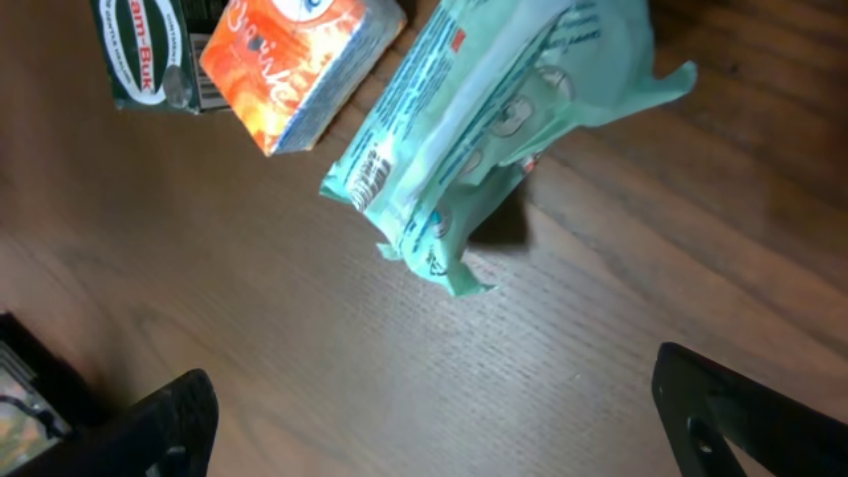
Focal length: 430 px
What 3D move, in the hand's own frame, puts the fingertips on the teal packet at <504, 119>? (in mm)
22 right, 52 up, 45 forward
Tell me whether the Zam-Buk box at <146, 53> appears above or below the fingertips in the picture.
above
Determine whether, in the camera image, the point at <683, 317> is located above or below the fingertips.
above
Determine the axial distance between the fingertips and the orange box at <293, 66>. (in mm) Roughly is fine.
86
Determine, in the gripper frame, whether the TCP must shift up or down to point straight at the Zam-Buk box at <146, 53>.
up
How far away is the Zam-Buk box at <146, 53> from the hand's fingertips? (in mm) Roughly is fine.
192
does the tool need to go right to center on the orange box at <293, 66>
nope
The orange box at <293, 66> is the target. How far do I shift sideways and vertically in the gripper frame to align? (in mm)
44 left, 63 up
